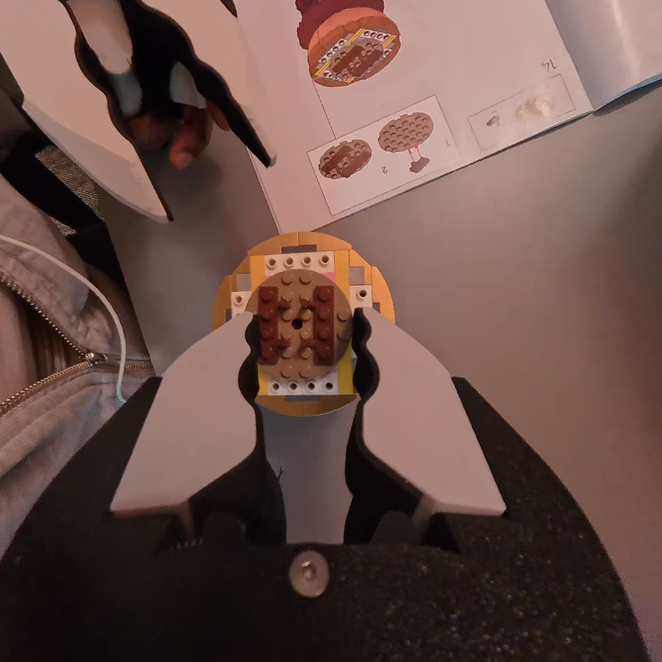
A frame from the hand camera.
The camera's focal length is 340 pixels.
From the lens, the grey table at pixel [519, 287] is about 209 millimeters away.
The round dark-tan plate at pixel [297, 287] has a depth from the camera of 143 millimeters.
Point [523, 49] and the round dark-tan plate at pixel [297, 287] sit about 208 millimeters from each other.
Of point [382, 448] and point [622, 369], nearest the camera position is point [382, 448].
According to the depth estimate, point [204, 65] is 128 millimeters from the camera.
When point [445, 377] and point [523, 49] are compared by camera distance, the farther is point [523, 49].
